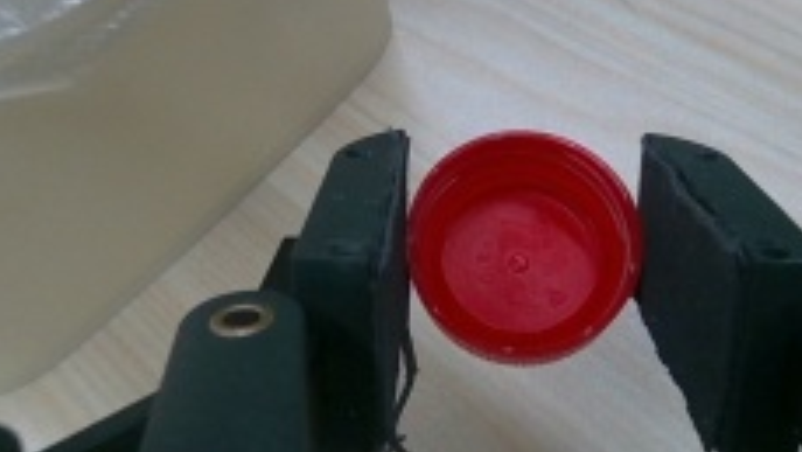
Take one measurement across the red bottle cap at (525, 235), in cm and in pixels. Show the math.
True size ≈ 2.8 cm
Edge pixels: (525, 131), (525, 362)
Size in the image = 362 - 131 = 231 px
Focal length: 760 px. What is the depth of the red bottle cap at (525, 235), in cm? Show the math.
Distance = focal length * true size / size in the image = 760 * 2.8 / 231 = 9.2 cm
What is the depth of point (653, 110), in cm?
18.1
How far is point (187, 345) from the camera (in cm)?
6.5
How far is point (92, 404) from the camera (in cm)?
15.2
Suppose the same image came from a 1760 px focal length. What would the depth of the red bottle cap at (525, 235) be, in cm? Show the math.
Distance = focal length * true size / size in the image = 1760 * 2.8 / 231 = 21.3 cm
